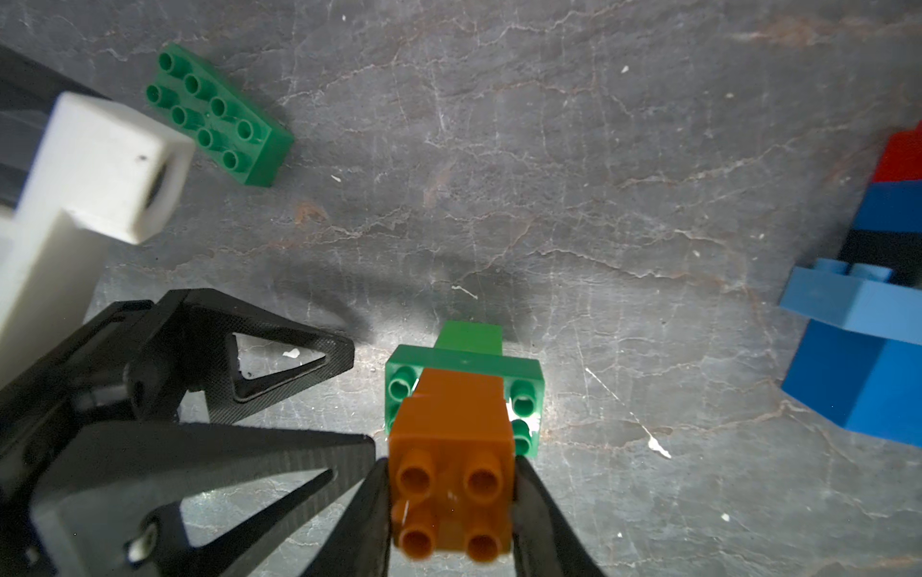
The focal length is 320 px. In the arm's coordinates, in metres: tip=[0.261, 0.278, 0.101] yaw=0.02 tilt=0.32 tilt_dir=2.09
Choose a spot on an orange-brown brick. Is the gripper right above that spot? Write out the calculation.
Orange-brown brick: at (453, 445)
Spot straight below the gripper: (453, 471)
Offset right in the image ≈ 0.001 m
Offset up in the image ≈ 0.015 m
Image right, in the arm's axes = (cos(yaw), sin(yaw)) = (cos(0.02), sin(0.02)) = (1.000, 0.020)
Image up, in the arm's axes = (-sin(yaw), cos(yaw)) = (-0.020, 1.000)
Move = offset right * image right + offset up * image up = 0.001 * (1.000, 0.020) + 0.015 * (-0.020, 1.000) = (0.001, 0.015) m
Target = tip + move = (0.261, 0.278) + (0.001, 0.015) = (0.262, 0.293) m
Distance to move = sqrt(0.001^2 + 0.015^2) = 0.015 m
Lined up (within 0.02 m)? 0.015 < 0.02, so yes
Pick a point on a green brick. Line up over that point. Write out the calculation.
Green brick: at (206, 109)
Spot straight below the gripper: (453, 471)
Offset right in the image ≈ -0.138 m
Offset up in the image ≈ 0.119 m
Image right, in the arm's axes = (cos(yaw), sin(yaw)) = (cos(0.02), sin(0.02)) = (1.000, 0.020)
Image up, in the arm's axes = (-sin(yaw), cos(yaw)) = (-0.020, 1.000)
Move = offset right * image right + offset up * image up = -0.138 * (1.000, 0.020) + 0.119 * (-0.020, 1.000) = (-0.140, 0.116) m
Target = tip + move = (0.261, 0.278) + (-0.140, 0.116) = (0.121, 0.394) m
Distance to move = sqrt((-0.140)^2 + 0.116^2) = 0.182 m
Lined up before moving (within 0.02 m)? 0.182 >= 0.02, so no
